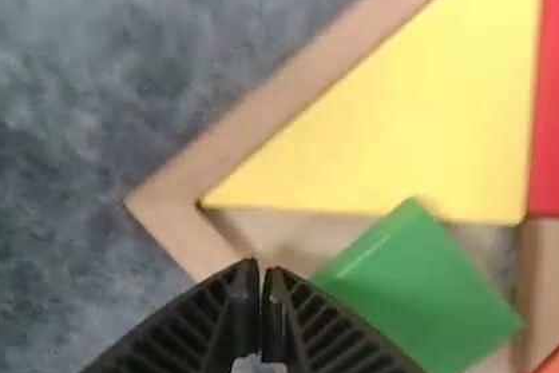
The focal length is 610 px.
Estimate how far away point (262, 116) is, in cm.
12.8
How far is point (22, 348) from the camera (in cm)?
13.4
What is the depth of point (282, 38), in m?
0.14
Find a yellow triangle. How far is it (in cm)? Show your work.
Pixel: (425, 122)
Endpoints: (371, 53), (515, 222)
Span in pixels = √((515 - 371)² + (222 - 53)²) = 222 px
Physical span ≈ 4.8 cm
Distance from the camera = focal length × physical span / span in pixels = 610 × 4.8 / 222 = 13.2 cm
